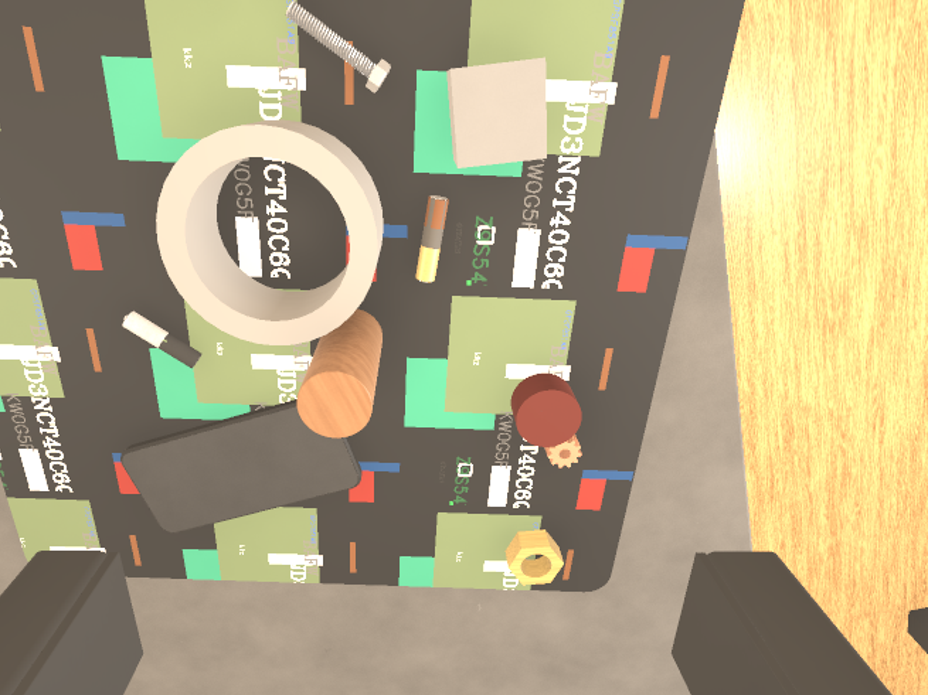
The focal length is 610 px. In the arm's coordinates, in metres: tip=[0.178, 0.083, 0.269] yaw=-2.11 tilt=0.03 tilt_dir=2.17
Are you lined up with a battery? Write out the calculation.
Battery: pixel (431, 238)
Going straight down, the gripper lands at: (416, 251)
Gap right in the image ~ 0.007 m
Gap up in the image ~ 0.009 m
Image right, in the arm's axes = (cos(yaw), sin(yaw)) = (cos(-2.11), sin(-2.11)) = (-0.513, -0.858)
Image up, in the arm's axes = (-sin(yaw), cos(yaw)) = (0.858, -0.513)
Move = gap right * image right + gap up * image up = 0.007 * (-0.513, -0.858) + 0.009 * (0.858, -0.513) = (0.004, -0.011) m
Goal = tip + move = (0.178, 0.083) + (0.004, -0.011) = (0.182, 0.072) m
Length of the move = sqrt(0.004**2 + (-0.011)**2) = 0.012 m
Lined up (within 0.02 m)? 0.012 < 0.02, so yes
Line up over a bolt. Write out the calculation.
Bolt: pixel (339, 46)
Going straight down, the gripper lands at: (416, 251)
Gap right in the image ~ -0.037 m
Gap up in the image ~ 0.097 m
Image right, in the arm's axes = (cos(yaw), sin(yaw)) = (cos(-2.11), sin(-2.11)) = (-0.513, -0.858)
Image up, in the arm's axes = (-sin(yaw), cos(yaw)) = (0.858, -0.513)
Move = gap right * image right + gap up * image up = -0.037 * (-0.513, -0.858) + 0.097 * (0.858, -0.513) = (0.102, -0.018) m
Goal = tip + move = (0.178, 0.083) + (0.102, -0.018) = (0.280, 0.065) m
Length of the move = sqrt(0.102**2 + (-0.018)**2) = 0.104 m
Lined up already (within 0.02 m)? 0.104 >= 0.02, so no
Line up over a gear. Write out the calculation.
Gear: pixel (564, 453)
Going straight down, the gripper lands at: (416, 251)
Gap right in the image ~ 0.092 m
Gap up in the image ~ -0.120 m
Image right, in the arm's axes = (cos(yaw), sin(yaw)) = (cos(-2.11), sin(-2.11)) = (-0.513, -0.858)
Image up, in the arm's axes = (-sin(yaw), cos(yaw)) = (0.858, -0.513)
Move = gap right * image right + gap up * image up = 0.092 * (-0.513, -0.858) + (-0.120) * (0.858, -0.513) = (-0.150, -0.017) m
Goal = tip + move = (0.178, 0.083) + (-0.150, -0.017) = (0.028, 0.066) m
Length of the move = sqrt((-0.150)**2 + (-0.017)**2) = 0.151 m
Lined up already (within 0.02 m)? 0.151 >= 0.02, so no
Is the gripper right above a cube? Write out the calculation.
Cube: pixel (498, 112)
Going straight down, the gripper lands at: (416, 251)
Gap right in the image ~ 0.035 m
Gap up in the image ~ 0.071 m
Image right, in the arm's axes = (cos(yaw), sin(yaw)) = (cos(-2.11), sin(-2.11)) = (-0.513, -0.858)
Image up, in the arm's axes = (-sin(yaw), cos(yaw)) = (0.858, -0.513)
Move = gap right * image right + gap up * image up = 0.035 * (-0.513, -0.858) + 0.071 * (0.858, -0.513) = (0.043, -0.066) m
Goal = tip + move = (0.178, 0.083) + (0.043, -0.066) = (0.221, 0.017) m
Length of the move = sqrt(0.043**2 + (-0.066)**2) = 0.079 m
Lined up (within 0.02 m)? 0.079 >= 0.02, so no
